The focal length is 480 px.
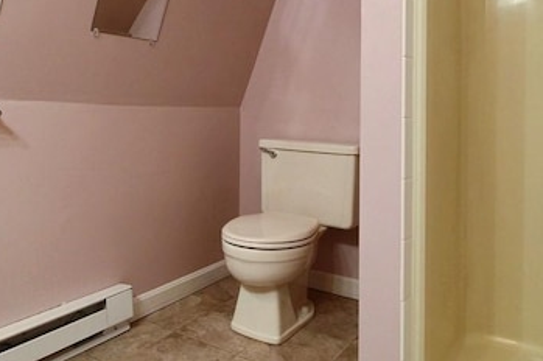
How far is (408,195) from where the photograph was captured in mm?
1280

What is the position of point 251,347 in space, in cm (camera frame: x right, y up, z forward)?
(-8, -62, 191)

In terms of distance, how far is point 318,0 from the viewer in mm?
2262

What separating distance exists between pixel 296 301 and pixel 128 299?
2.31ft

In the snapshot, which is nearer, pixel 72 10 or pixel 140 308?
pixel 72 10

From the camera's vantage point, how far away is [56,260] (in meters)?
1.79

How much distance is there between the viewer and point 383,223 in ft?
4.26

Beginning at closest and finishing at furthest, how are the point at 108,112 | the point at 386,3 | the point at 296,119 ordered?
the point at 386,3, the point at 108,112, the point at 296,119

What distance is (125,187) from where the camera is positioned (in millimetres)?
2020

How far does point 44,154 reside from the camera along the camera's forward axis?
170 cm

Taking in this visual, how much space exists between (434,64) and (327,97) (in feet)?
3.07

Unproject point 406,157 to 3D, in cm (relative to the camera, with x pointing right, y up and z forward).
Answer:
(35, 6, 126)

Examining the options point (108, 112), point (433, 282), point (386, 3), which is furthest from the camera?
point (108, 112)

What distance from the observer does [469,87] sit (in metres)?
1.74

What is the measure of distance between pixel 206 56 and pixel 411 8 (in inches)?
46.8

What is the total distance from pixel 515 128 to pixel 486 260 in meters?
0.49

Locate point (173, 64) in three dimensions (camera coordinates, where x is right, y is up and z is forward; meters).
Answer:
(-0.43, 0.52, 2.05)

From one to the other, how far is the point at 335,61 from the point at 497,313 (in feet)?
4.07

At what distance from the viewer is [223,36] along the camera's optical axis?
220 centimetres

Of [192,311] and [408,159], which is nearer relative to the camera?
[408,159]

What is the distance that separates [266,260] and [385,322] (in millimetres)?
571

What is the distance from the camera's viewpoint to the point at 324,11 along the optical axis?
2.25m
